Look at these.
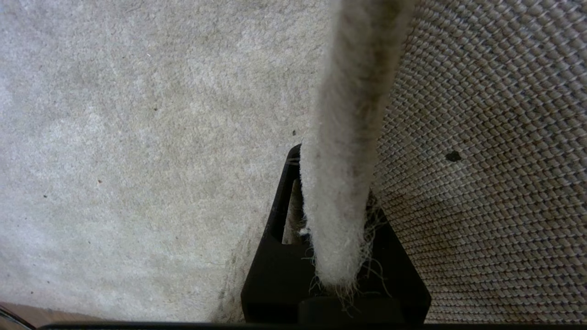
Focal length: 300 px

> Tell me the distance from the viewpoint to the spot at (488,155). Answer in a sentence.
The z-distance from the camera to the spot at (488,155) is 11.9cm.
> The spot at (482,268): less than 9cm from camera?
no
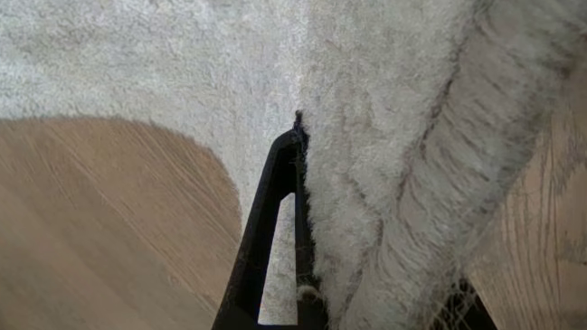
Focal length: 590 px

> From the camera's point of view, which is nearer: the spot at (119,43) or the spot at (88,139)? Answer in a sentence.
The spot at (119,43) and the spot at (88,139) differ in depth, and the closer of them is the spot at (119,43).
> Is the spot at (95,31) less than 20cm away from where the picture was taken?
no
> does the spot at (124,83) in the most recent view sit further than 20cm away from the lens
yes
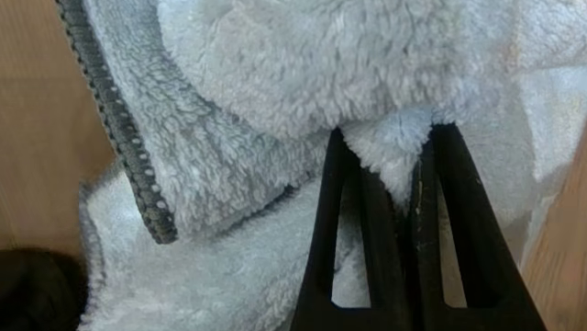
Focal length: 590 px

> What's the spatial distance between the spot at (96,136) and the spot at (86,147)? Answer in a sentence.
Measured in 3D, the distance from the spot at (96,136) to the spot at (86,147) is 1.3cm.
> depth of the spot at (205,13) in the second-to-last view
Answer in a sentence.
The spot at (205,13) in the second-to-last view sits 33.0cm from the camera.
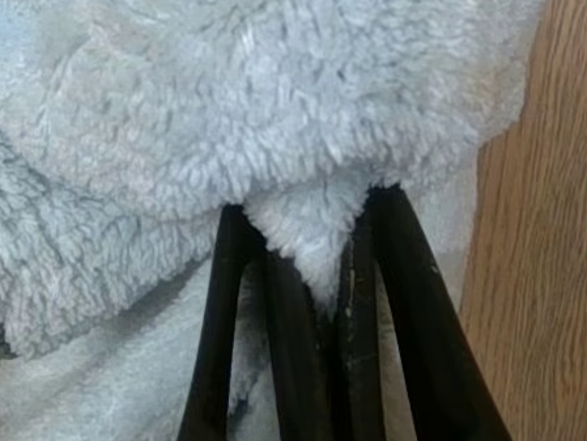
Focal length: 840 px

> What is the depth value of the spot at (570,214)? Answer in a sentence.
From the look of it, the spot at (570,214) is 46.6cm from the camera.
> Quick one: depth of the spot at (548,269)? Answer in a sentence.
Seen from the camera, the spot at (548,269) lies at a depth of 47.9cm.
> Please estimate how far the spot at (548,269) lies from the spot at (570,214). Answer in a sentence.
The spot at (570,214) lies at a distance from the spot at (548,269) of about 3.5cm.
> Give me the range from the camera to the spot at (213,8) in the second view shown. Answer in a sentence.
The spot at (213,8) in the second view shown has a depth from the camera of 32.3cm.
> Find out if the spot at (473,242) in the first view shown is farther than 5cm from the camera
yes
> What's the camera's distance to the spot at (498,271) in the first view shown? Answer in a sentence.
The depth at the spot at (498,271) in the first view shown is 12.9cm.
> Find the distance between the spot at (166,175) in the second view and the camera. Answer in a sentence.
The spot at (166,175) in the second view is at a depth of 47.8cm.
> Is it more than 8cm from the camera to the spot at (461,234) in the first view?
yes
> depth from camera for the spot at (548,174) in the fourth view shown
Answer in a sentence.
In camera coordinates, the spot at (548,174) in the fourth view shown has a depth of 45.6cm.
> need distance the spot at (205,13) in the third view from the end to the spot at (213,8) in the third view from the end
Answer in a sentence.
The real-world distance between the spot at (205,13) in the third view from the end and the spot at (213,8) in the third view from the end is approximately 0.8cm.
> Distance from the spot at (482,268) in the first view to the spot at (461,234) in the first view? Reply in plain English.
Straight-line distance, the spot at (461,234) in the first view to the spot at (482,268) in the first view: 1.8cm.
